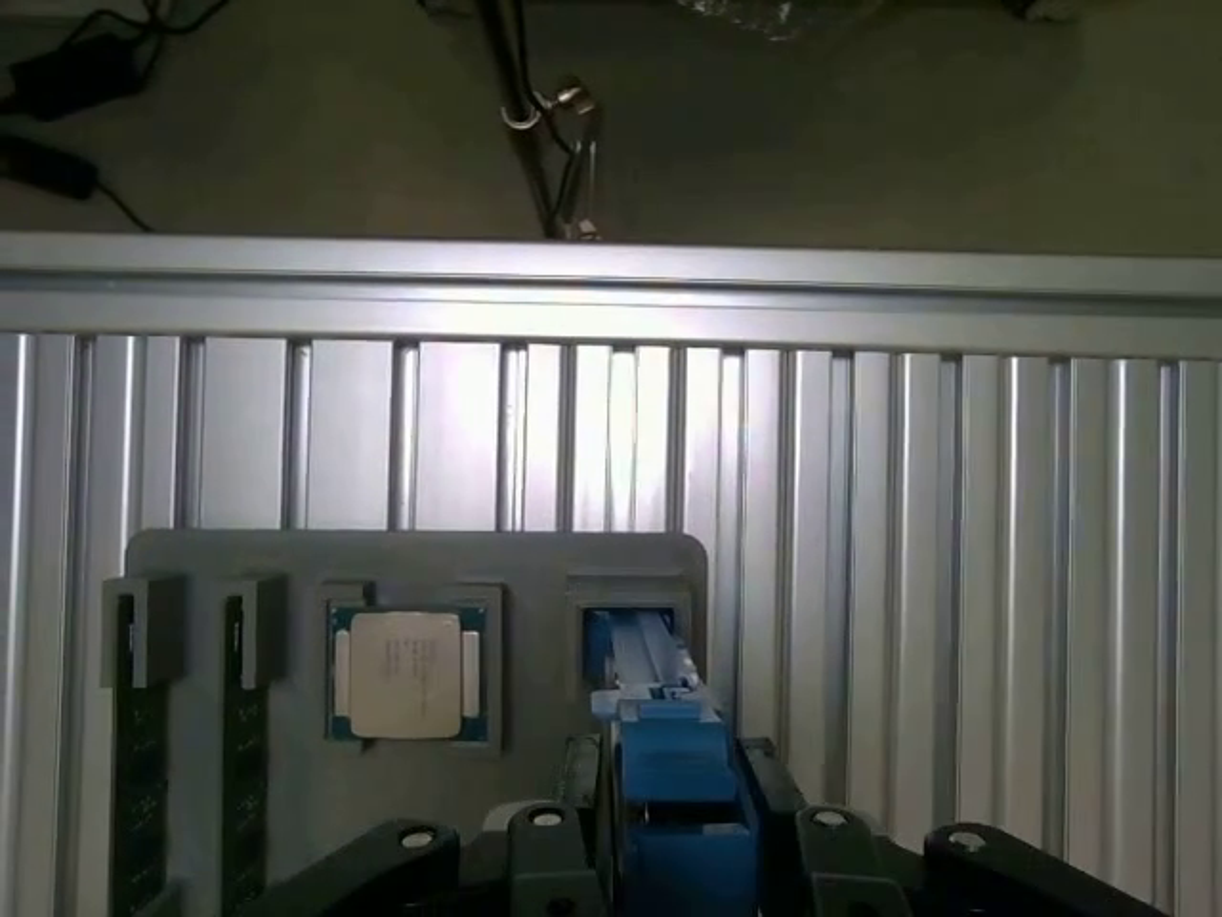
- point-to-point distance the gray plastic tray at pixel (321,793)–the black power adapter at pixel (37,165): 1.234 m
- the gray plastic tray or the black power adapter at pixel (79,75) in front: the gray plastic tray
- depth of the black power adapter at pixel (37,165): 1.081 m
